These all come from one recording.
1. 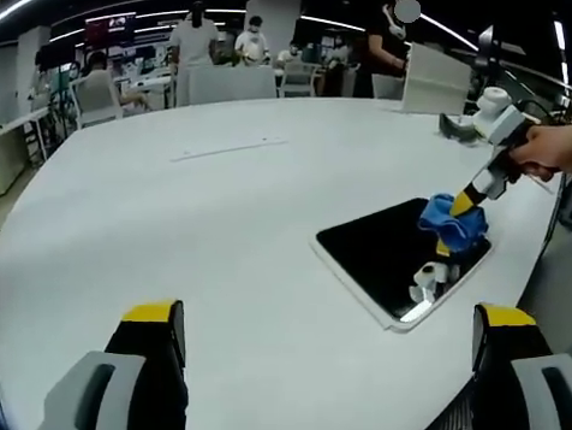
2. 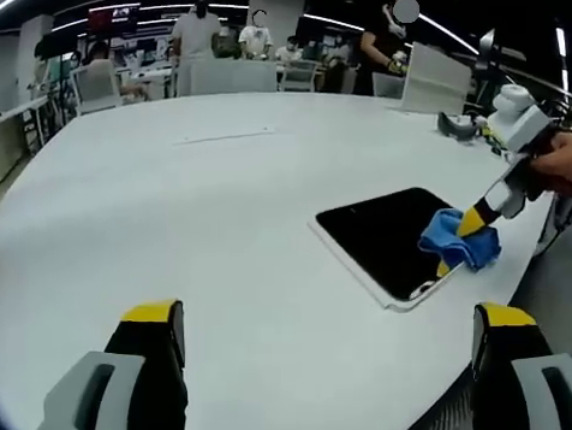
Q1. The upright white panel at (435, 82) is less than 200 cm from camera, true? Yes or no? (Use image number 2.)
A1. yes

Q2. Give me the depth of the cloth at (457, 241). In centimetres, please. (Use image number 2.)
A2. 26 cm

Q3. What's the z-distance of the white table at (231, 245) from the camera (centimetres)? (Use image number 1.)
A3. 32 cm

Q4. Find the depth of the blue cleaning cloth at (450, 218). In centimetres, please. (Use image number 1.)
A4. 31 cm

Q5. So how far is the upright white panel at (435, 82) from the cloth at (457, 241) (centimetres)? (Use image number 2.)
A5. 125 cm

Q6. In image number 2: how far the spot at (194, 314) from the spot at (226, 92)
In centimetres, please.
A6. 114 cm

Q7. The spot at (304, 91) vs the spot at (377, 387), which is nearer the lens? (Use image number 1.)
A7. the spot at (377, 387)

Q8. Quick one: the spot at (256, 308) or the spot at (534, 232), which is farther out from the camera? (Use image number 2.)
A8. the spot at (534, 232)

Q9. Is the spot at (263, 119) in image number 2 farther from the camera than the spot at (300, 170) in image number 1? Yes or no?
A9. yes

